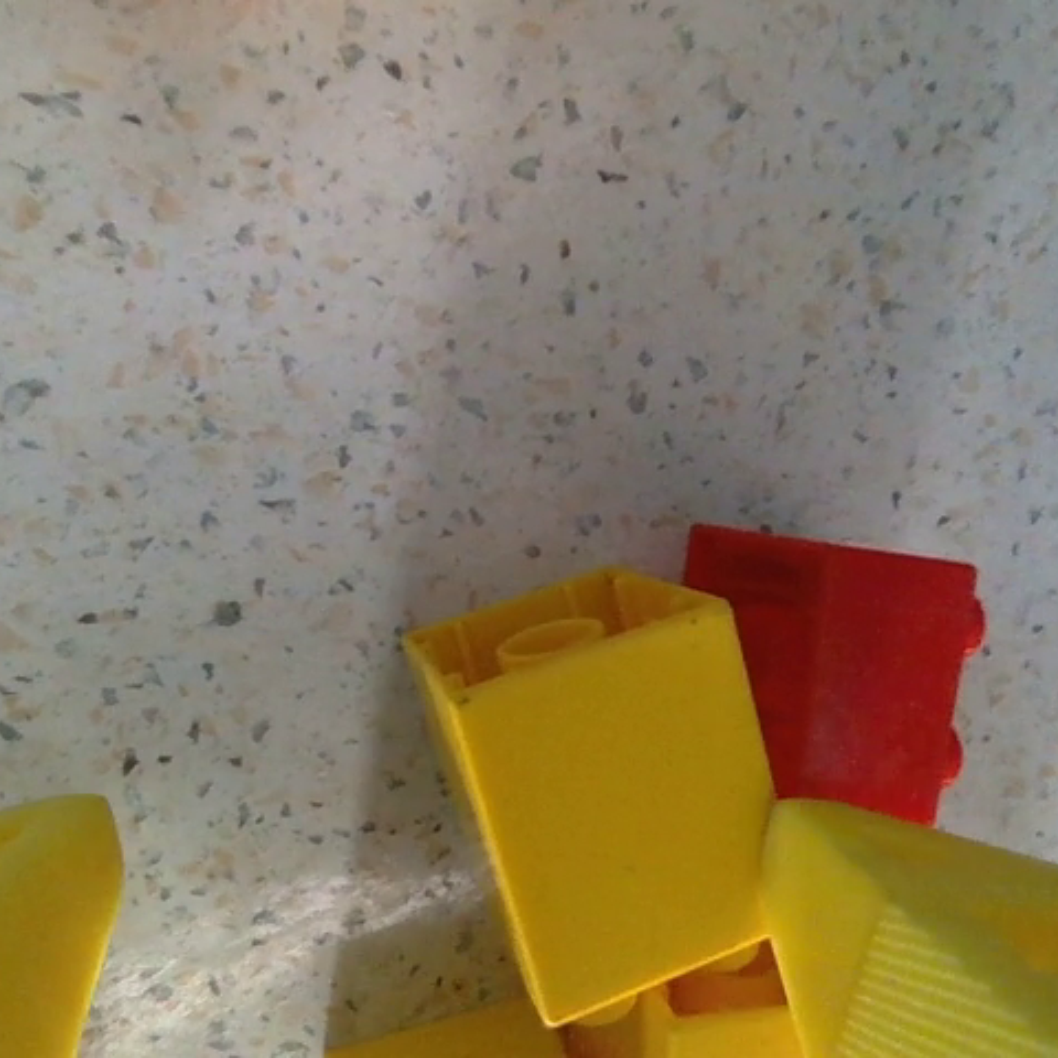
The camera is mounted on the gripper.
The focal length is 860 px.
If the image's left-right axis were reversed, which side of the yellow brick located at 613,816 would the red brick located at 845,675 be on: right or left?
left

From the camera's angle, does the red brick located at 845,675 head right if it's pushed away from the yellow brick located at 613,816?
yes

